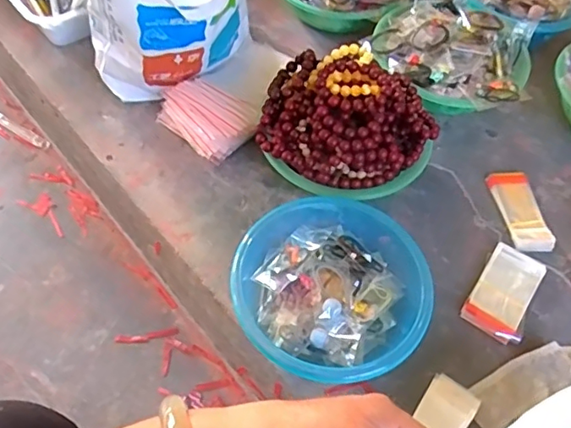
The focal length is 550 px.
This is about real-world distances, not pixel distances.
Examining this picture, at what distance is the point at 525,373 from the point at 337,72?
17.08 inches

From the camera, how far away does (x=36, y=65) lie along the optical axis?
2.975 feet

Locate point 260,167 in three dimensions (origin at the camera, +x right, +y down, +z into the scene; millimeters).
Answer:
(-37, -68, 804)

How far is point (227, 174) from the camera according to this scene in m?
0.79

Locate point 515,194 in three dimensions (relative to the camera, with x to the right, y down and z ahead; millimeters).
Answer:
(330, -27, 800)

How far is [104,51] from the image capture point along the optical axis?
81.3cm

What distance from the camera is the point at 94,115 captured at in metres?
0.85

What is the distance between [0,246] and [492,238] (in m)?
0.78

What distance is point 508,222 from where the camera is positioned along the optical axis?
30.36 inches

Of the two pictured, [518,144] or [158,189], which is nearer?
[158,189]

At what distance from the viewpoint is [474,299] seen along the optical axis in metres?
0.70

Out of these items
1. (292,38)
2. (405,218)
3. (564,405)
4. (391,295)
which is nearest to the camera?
(564,405)

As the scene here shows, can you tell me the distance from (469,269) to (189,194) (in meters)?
0.39

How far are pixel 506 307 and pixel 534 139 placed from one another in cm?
32.2

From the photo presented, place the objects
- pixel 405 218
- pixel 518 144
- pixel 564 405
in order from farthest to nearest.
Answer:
1. pixel 518 144
2. pixel 405 218
3. pixel 564 405

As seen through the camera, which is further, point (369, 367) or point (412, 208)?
point (412, 208)

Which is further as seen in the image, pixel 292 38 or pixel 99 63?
pixel 292 38

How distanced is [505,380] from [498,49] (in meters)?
0.50

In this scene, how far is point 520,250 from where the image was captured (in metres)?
0.75

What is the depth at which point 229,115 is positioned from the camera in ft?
2.55

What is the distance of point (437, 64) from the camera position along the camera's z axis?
0.82 metres

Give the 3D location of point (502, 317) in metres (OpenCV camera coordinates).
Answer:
(0.268, 0.128, 0.687)

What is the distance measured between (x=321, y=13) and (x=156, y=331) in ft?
1.92
